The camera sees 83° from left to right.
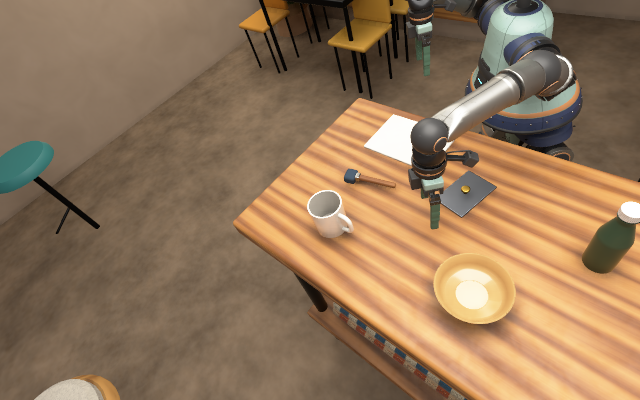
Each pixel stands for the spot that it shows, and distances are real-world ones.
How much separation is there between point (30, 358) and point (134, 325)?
2.243ft

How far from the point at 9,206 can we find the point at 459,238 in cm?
374.5

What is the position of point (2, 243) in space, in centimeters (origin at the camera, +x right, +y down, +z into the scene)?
(-258.1, 35.4, 296.4)

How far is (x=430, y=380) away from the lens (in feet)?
4.09

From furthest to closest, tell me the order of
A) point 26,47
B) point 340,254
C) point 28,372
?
1. point 26,47
2. point 28,372
3. point 340,254

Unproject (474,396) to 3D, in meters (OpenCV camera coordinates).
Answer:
(0.276, 0.352, 0.653)

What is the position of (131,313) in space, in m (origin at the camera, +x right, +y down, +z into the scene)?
(-1.154, 0.695, 2.232)

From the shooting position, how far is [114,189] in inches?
119.76

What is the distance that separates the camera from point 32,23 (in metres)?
2.76

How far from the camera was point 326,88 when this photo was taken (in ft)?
10.47

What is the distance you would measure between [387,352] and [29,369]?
2.18 meters

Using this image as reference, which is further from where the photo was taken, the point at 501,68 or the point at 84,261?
the point at 84,261

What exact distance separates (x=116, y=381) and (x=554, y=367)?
2138 mm

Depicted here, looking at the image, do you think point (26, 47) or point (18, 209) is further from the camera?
point (18, 209)

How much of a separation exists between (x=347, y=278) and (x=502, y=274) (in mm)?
326

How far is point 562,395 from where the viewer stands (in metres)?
0.62

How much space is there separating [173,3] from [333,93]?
5.891 ft

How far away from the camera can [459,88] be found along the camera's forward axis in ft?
9.07

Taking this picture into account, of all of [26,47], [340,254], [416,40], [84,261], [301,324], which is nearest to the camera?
[340,254]

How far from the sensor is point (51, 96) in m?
3.03

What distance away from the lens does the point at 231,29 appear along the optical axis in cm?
397.9

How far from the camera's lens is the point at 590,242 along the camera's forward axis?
0.70m

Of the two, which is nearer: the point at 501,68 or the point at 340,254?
the point at 340,254
